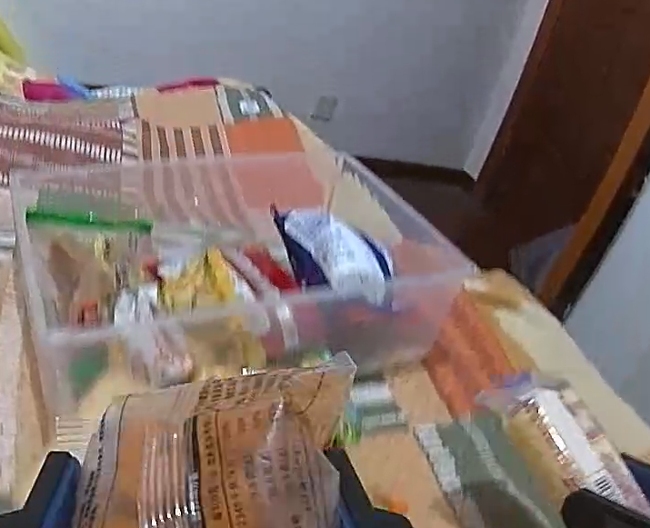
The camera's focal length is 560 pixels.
How far from point column 442, row 489 is point column 4, row 183? (Unit: inches) Just the number.
=> 19.7
How far from point column 51, row 107 is point column 430, row 484? (Unit: inches) Just the number.
=> 25.5
How far from point column 4, row 184 is point column 281, row 33? (Unit: inches) Just the number.
=> 55.1
From where this photo was taken, how far away is point column 580, row 512? (Unit: inches) Just the number.
=> 7.5
